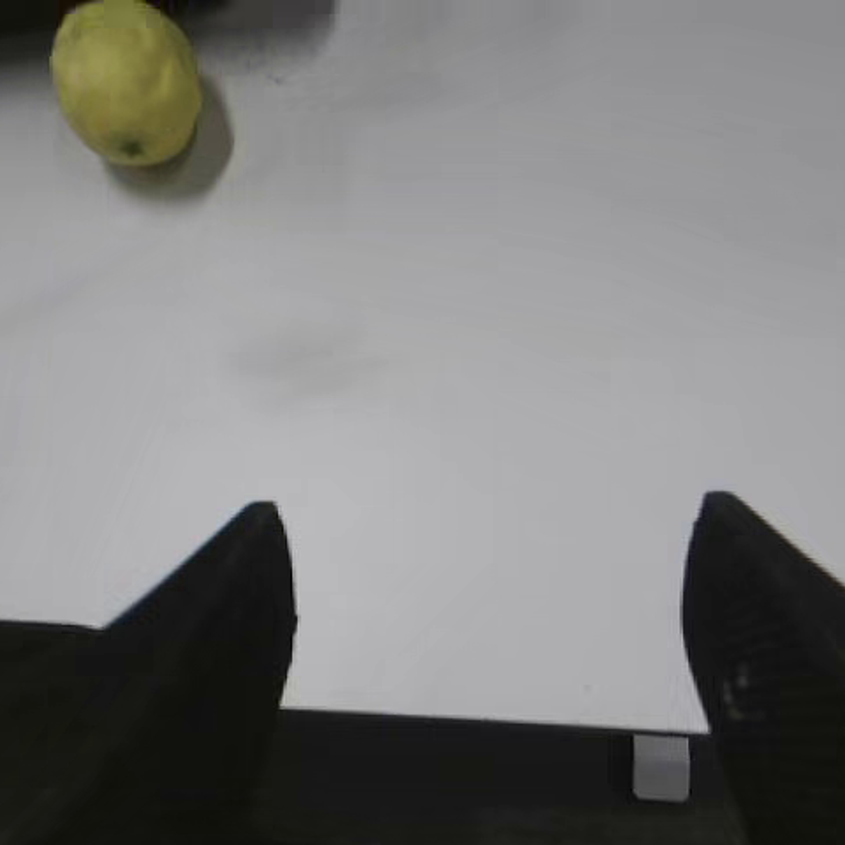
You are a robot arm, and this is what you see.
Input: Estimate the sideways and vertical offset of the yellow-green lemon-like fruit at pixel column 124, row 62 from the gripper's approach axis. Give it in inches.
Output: Move the gripper 5.9 inches to the left and 1.9 inches up.
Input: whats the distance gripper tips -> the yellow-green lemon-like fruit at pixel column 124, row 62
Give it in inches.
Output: Around 13.3 inches, I'd say.
